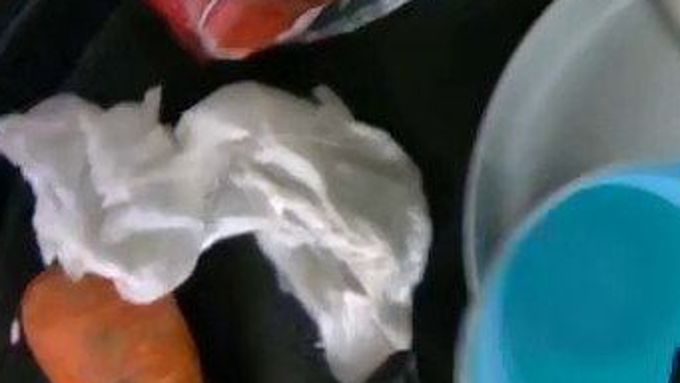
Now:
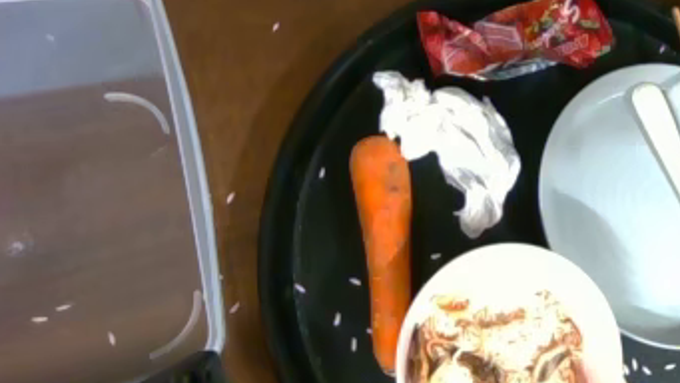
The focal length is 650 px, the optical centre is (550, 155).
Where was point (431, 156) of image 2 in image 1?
[236, 242]
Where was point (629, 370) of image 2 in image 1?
out of view
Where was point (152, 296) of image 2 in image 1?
out of view
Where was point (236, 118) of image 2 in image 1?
out of view
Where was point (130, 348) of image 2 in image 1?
out of view
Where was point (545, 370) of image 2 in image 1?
out of view
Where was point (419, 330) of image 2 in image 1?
out of view
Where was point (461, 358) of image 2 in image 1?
out of view
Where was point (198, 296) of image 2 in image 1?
out of view
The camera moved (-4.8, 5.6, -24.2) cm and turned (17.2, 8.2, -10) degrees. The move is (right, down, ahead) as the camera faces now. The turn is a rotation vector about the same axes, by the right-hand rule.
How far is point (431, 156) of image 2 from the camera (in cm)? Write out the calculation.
In image 1: (236, 242)
Lens distortion: small
Corrected for the turn = (236, 242) rotated by (-17.2, -8.2, 10) degrees = (48, 395)
Disparity in x = 48 - 431 = -383 px
Pixels from centre = 48 - 550 = -502 px
Depth = (focal length * move right - pixels from centre * move ahead) / disparity = (650 * (-4.8) - (-502) * (-24.2)) / (-383) = (-3120 - 12148.4) / (-383) = -15268.4 / (-383) = 39.9 cm
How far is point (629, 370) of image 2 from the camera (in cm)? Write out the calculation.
In image 1: out of view, so can't triangulate
Estimated depth ~ 39.9 cm
